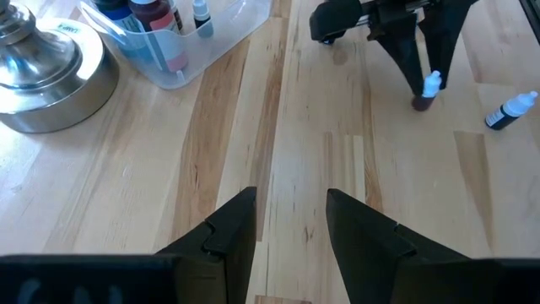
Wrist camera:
Question: If a reach ended at the bottle located at [516, 106] instead of the white cap located at [434, 80], which way must the arm go to fix it, left or right?
Answer: left

Question: Would a gripper starting at the right edge of the image have more or less risk of hitting the bottle located at [516, 106] than one at the left edge?
Answer: more

Question: To come at the white cap located at [434, 80] from its side facing away from the gripper, should you approach it from its left or right, in the camera's view?
Answer: right

